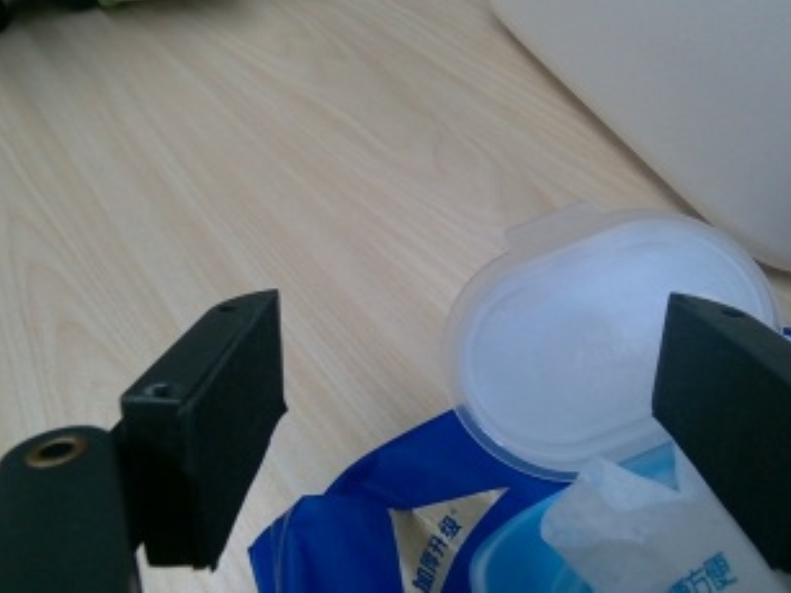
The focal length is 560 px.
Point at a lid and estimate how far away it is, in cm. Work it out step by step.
Position in the image: (557, 315)
Opposite edges: (482, 444), (698, 222)
Apparent size = sqrt((698 - 482)^2 + (444 - 222)^2) = 310 px
Physical size ≈ 8.6 cm
Distance = focal length * physical size / apparent size = 560 * 8.6 / 310 = 15.5 cm
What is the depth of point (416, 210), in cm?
24.3
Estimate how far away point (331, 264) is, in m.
0.230
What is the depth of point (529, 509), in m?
0.133
